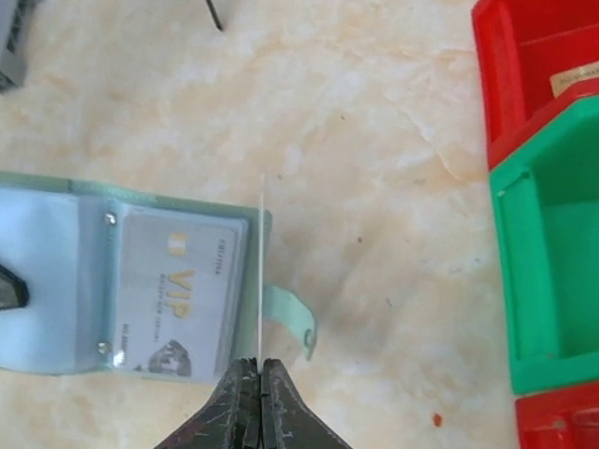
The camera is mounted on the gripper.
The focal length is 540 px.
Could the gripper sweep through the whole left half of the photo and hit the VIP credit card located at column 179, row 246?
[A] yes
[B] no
A

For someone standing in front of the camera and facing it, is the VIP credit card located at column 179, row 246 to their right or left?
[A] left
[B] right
B

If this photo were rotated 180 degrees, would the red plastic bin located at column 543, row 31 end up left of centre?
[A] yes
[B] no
A

